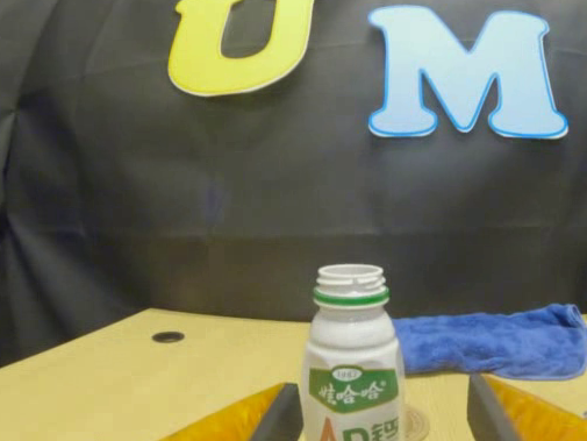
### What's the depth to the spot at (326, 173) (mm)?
approx. 578 millimeters

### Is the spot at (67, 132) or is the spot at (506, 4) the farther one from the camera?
the spot at (67, 132)

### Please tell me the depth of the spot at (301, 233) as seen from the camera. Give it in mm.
approx. 594 millimeters

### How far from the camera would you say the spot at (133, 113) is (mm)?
approx. 635 millimeters

